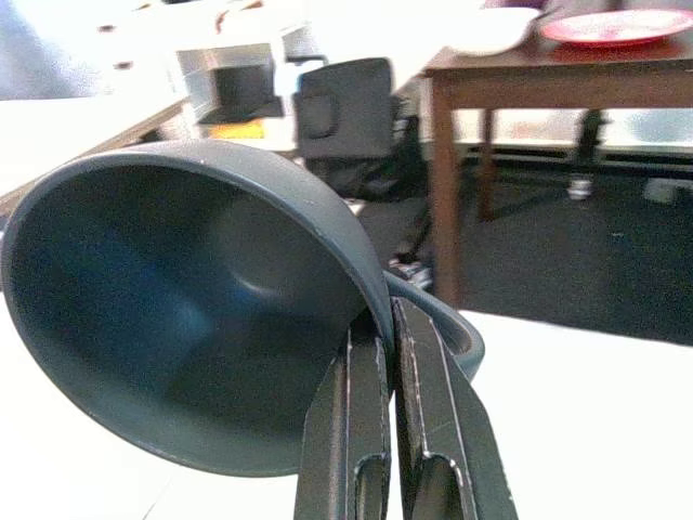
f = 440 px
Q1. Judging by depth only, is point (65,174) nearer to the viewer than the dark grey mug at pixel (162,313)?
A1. Yes.

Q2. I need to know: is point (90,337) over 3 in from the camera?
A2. Yes.

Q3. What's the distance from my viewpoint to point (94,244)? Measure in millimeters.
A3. 108 mm.

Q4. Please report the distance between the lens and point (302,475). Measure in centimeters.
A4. 6.0 cm.

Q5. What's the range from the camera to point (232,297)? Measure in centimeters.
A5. 14.5 cm.

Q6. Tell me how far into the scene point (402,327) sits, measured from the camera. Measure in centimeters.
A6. 8.4 cm.

